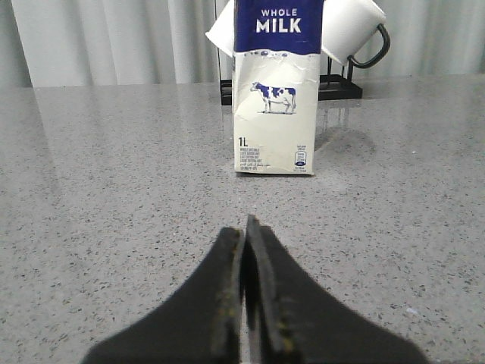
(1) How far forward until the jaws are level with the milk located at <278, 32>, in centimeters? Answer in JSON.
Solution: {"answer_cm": 21.7}
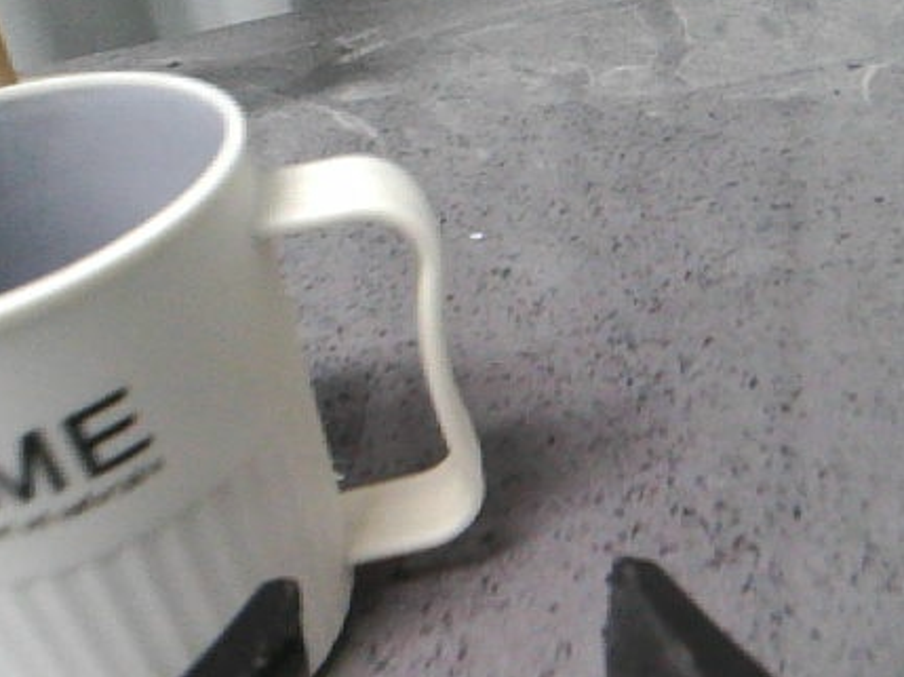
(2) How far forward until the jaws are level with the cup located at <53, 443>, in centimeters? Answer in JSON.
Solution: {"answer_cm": 1.9}
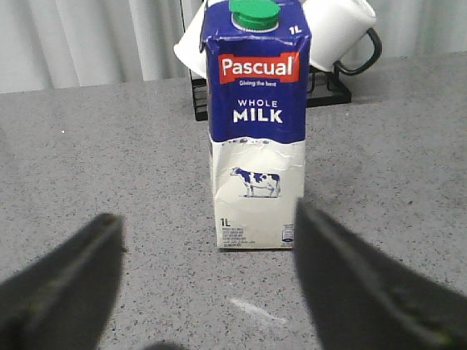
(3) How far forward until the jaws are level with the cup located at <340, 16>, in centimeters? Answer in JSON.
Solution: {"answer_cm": 41.1}
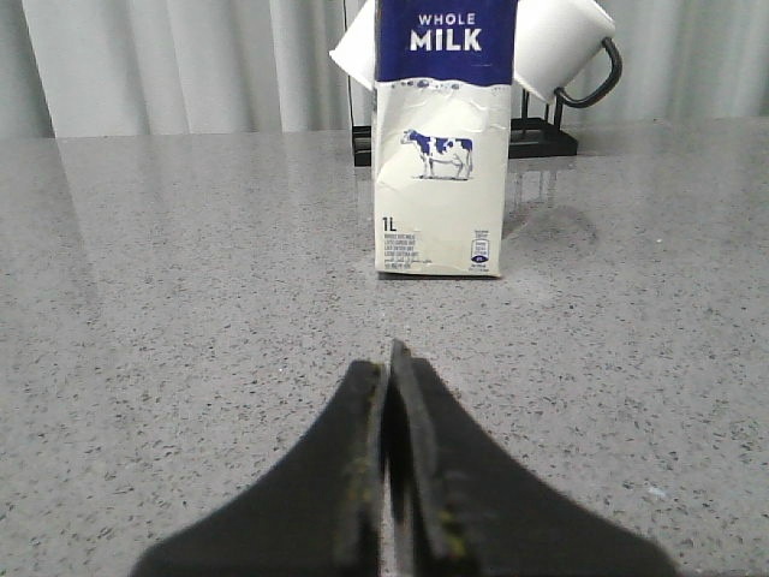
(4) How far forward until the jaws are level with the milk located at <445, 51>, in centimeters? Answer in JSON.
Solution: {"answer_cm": 21.8}
